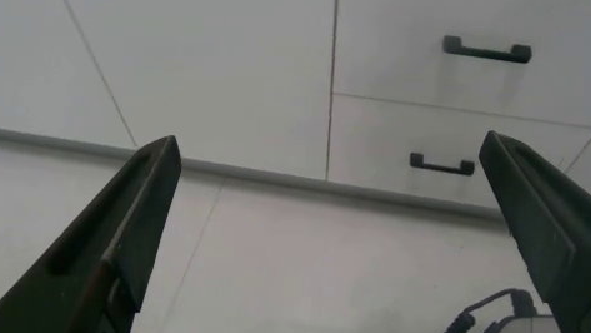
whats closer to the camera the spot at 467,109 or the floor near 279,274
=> The spot at 467,109
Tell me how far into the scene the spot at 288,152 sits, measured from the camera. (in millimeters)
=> Roughly 759 millimeters
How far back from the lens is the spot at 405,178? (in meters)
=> Roughly 0.741 meters
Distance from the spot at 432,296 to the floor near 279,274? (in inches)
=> Roughly 11.5 inches
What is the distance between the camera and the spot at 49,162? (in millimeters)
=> Roughly 976 millimeters
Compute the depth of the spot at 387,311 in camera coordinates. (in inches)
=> Roughly 29.3 inches
